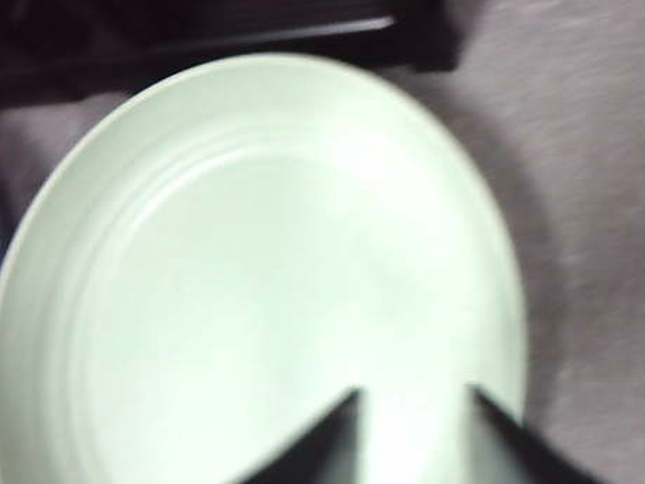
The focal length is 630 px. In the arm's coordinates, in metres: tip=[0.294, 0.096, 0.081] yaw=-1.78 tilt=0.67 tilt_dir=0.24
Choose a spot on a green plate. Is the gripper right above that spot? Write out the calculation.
Green plate: pixel (251, 282)
Spot straight below the gripper: (488, 410)
Gap right in the picture ≈ -0.088 m
Gap up in the picture ≈ 0.046 m
Picture right, in the arm's axes = (cos(yaw), sin(yaw)) = (cos(-1.78), sin(-1.78)) = (-0.208, -0.978)
Picture up, in the arm's axes = (-sin(yaw), cos(yaw)) = (0.978, -0.208)
Move = gap right × picture right + gap up × picture up = -0.088 × (-0.208, -0.978) + 0.046 × (0.978, -0.208) = (0.063, 0.076) m
Goal = tip + move = (0.294, 0.096) + (0.063, 0.076) = (0.357, 0.172) m
Distance to move = √(0.063² + 0.076²) = 0.099 m
Lined up (within 0.02 m)? 0.099 ≥ 0.02, so no
